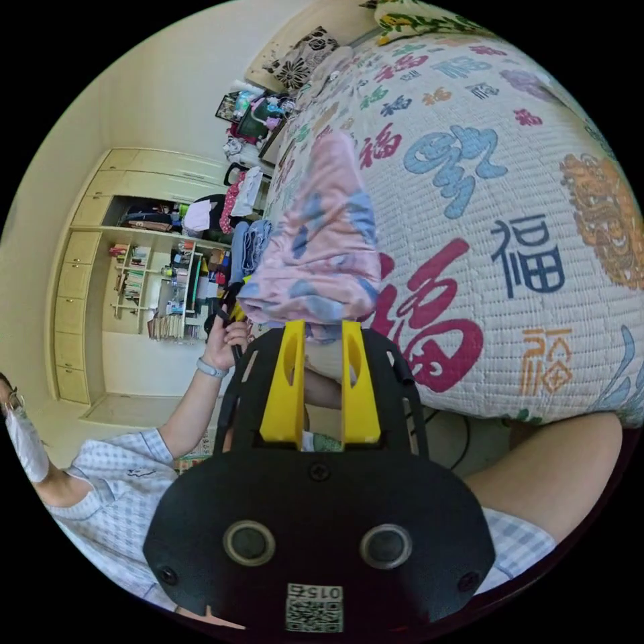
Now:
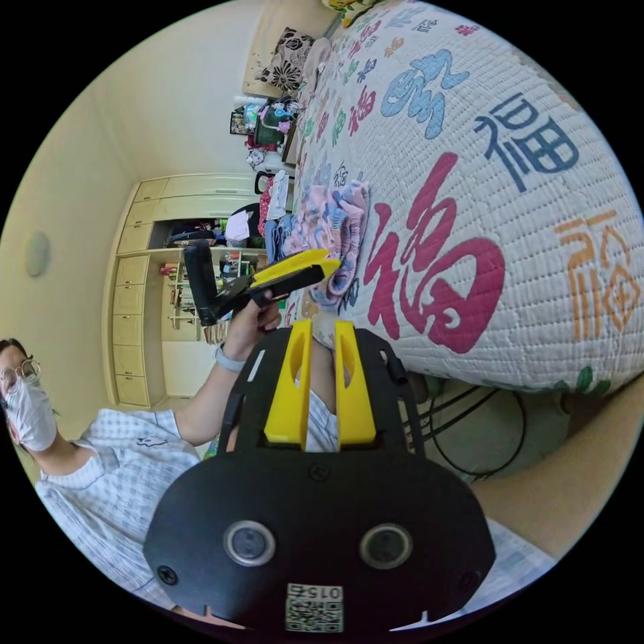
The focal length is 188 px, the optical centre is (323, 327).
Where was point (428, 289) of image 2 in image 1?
[420, 344]
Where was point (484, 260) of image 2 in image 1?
[469, 337]
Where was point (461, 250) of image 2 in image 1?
[454, 324]
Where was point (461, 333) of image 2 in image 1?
[441, 379]
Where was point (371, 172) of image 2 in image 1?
[378, 218]
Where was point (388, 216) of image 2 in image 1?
[390, 269]
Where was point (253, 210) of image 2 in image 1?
[217, 202]
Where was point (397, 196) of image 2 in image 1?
[403, 255]
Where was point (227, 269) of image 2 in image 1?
[178, 259]
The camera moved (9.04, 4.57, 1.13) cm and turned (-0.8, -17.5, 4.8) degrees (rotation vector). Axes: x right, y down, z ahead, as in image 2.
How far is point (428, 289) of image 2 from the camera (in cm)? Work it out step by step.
In image 1: (420, 344)
Lens distortion: too large to triangulate
Depth by eye ≈ 17.6 cm
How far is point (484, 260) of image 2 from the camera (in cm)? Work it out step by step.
In image 1: (469, 337)
Lens distortion: too large to triangulate
Depth by eye ≈ 11.2 cm
